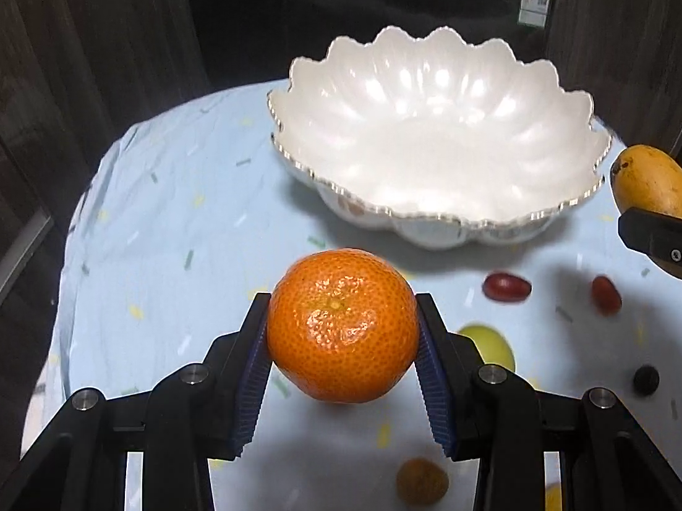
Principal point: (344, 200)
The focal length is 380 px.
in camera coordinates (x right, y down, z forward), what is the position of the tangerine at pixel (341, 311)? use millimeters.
(0, 26, 93)

